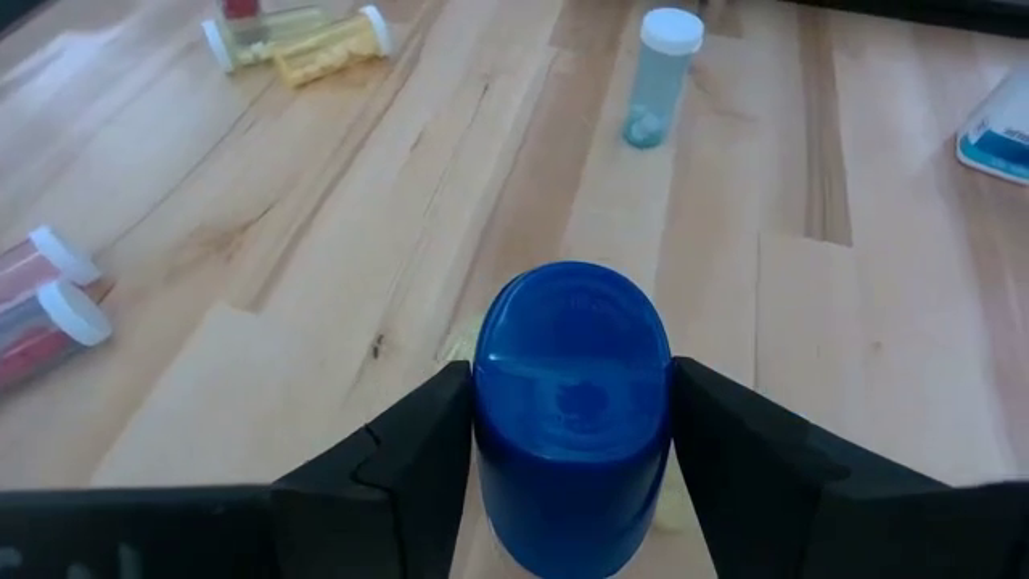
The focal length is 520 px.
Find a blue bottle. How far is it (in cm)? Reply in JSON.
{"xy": [573, 356], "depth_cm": 10.2}
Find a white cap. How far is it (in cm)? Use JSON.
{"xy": [672, 29], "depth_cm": 22.9}
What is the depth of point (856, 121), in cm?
29.1
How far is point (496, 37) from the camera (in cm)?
32.3
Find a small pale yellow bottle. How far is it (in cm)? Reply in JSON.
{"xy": [351, 41], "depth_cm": 29.8}
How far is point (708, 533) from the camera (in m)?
0.086
